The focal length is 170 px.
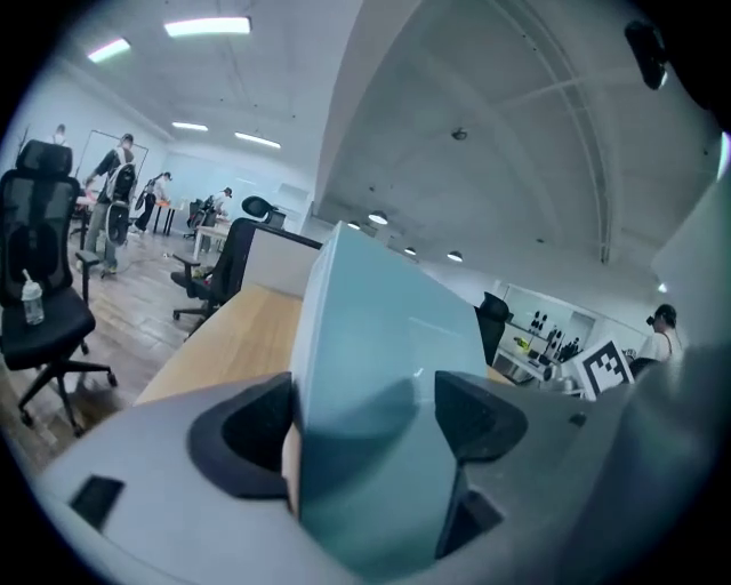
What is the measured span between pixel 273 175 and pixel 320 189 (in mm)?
1826

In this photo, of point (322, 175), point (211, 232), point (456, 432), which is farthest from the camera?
point (322, 175)

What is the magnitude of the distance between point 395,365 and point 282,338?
0.41 meters

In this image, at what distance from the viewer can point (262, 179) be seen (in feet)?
12.43

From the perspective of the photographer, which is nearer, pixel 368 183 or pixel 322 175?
pixel 322 175

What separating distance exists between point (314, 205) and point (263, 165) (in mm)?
1888

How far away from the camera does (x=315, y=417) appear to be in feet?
0.23

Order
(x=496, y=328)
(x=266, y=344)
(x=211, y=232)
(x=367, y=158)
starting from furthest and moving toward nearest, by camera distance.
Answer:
(x=367, y=158) → (x=211, y=232) → (x=496, y=328) → (x=266, y=344)

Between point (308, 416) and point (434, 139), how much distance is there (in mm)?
3676

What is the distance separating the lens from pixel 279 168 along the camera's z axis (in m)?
3.86

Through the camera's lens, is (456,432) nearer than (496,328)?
Yes

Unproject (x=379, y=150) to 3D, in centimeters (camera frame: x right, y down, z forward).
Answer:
(28.6, -294.8, 303.4)

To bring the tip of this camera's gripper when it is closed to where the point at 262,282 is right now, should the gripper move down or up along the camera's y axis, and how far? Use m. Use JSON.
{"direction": "up", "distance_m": 0.086}

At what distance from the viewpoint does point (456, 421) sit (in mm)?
67

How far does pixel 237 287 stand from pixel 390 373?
2.867 ft

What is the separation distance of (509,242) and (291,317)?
223.70 inches

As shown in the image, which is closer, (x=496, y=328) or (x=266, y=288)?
(x=266, y=288)

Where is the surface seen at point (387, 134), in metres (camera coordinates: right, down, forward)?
(0.401, -2.897, 2.536)

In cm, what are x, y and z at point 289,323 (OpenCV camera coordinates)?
(-23.7, 10.5, 50.3)

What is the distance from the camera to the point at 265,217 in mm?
1170

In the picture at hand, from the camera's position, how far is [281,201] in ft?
14.08

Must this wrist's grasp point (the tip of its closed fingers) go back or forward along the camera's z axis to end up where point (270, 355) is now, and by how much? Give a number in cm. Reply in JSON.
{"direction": "forward", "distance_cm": 22.5}

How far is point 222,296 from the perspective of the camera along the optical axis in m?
1.00

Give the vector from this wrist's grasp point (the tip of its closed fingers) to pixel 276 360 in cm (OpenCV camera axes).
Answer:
(-20.0, 9.9, 22.2)

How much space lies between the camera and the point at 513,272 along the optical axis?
4464 millimetres

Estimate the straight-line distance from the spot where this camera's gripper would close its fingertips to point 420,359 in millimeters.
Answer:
29

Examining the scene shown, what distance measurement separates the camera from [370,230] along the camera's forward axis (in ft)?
21.71
